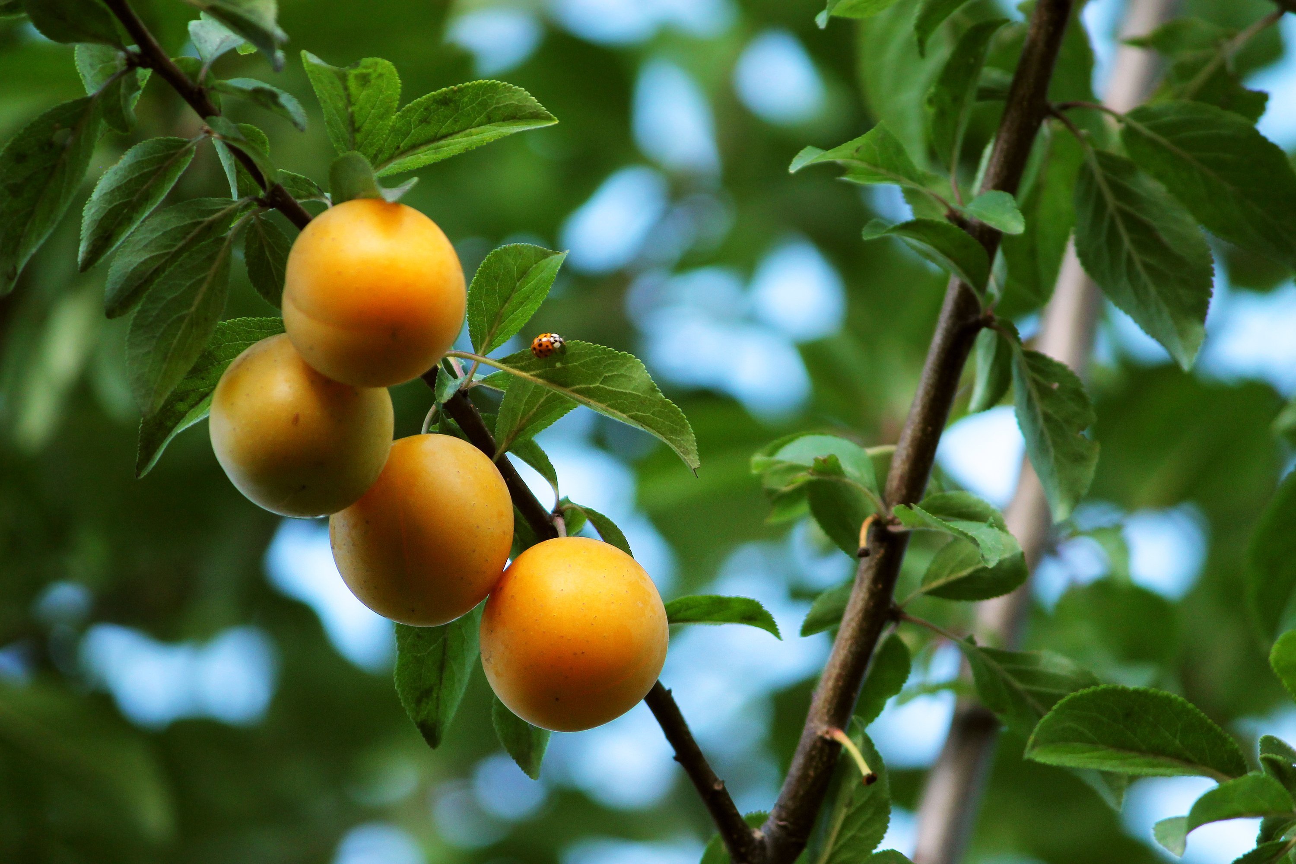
how wide would u say the ripe yellow plum at [373, 293] is
A rough figure will do. Reply in plain English.
=> Edge to edge, the ripe yellow plum at [373, 293] spans 0.03 m.
How broad is the green leaf at [1143, 252]? A rough figure will do. Reply in plain English.
=> The span of the green leaf at [1143, 252] from edge to edge is 0.03 m.
Estimate the camera's range to the green leaf at [1143, 252]. A rough figure will do. Reply in plain English.
=> The z-distance from the camera to the green leaf at [1143, 252] is 0.41 m.
Okay, and how long is the cluster of plums? A rough figure will do. Reply in plain English.
=> The actual length of the cluster of plums is close to 0.10 m.
